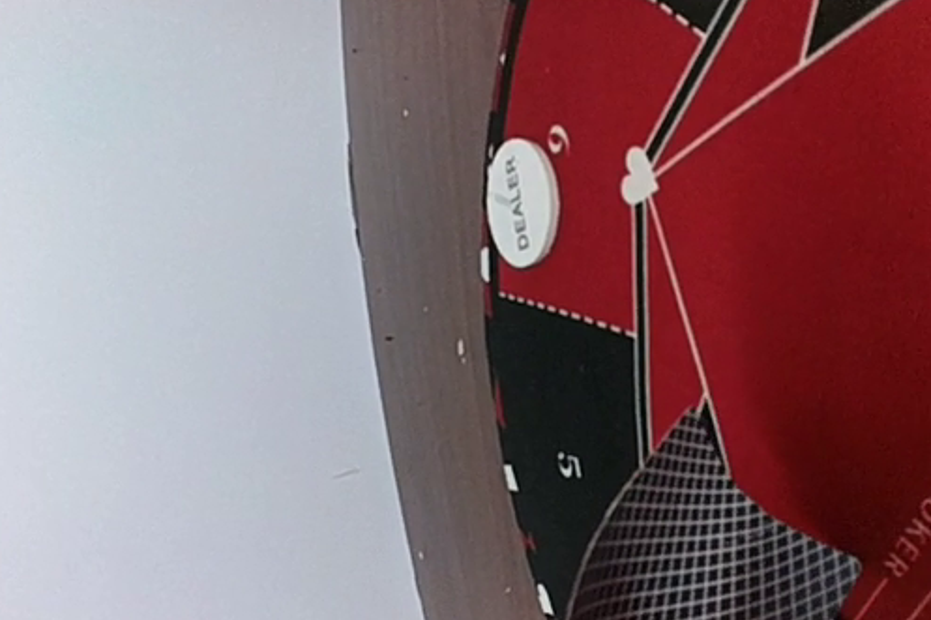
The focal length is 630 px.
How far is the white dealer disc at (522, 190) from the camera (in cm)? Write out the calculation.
True span ≈ 4.6 cm
Edges: (522, 139), (522, 266)
Span in the image = 266 - 139 = 127 px
Depth = focal length * true span / span in the image = 630 * 4.6 / 127 = 22.8 cm
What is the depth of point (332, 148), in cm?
43.8
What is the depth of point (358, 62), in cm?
38.7
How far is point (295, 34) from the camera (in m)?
0.409
